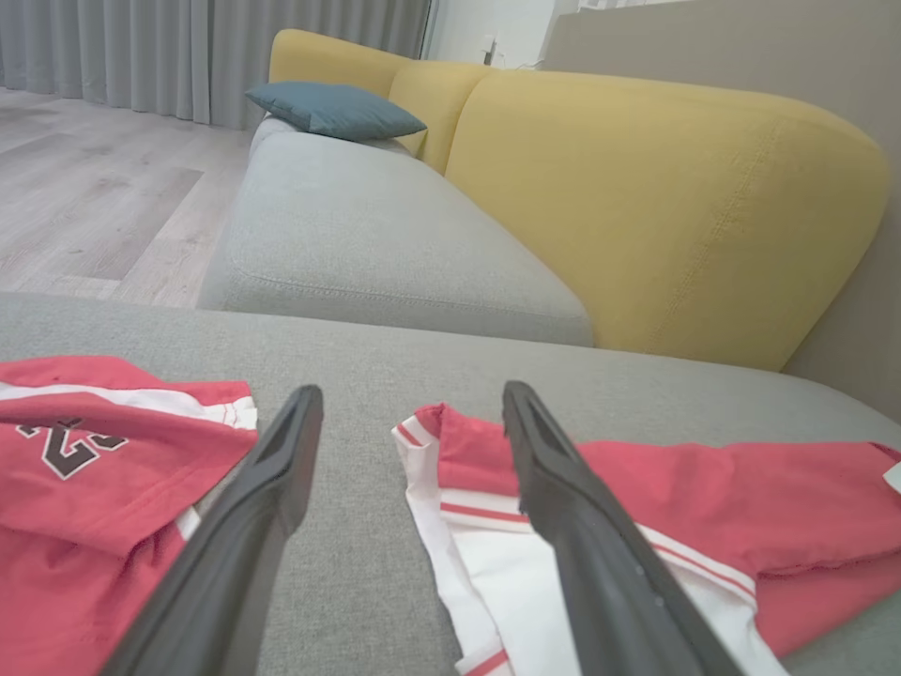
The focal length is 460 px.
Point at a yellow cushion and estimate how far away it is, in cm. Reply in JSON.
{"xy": [691, 195], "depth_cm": 60.2}
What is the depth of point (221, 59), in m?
2.985
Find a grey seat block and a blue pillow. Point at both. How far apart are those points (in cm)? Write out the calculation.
Grey seat block: pixel (360, 245), depth ~ 62.7 cm
Blue pillow: pixel (340, 111), depth ~ 148.7 cm
Offset across the image ~ 67.3 cm
Depth offset = 148.7 - 62.7 = 86.0 cm
Total distance = sqrt(offset across the image**2 + depth offset**2) = sqrt(67.3**2 + 86.0**2) = 109.2 cm
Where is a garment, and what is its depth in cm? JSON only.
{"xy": [10, 477], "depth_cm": 16.3}
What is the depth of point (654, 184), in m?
0.662
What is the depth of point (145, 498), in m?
0.188
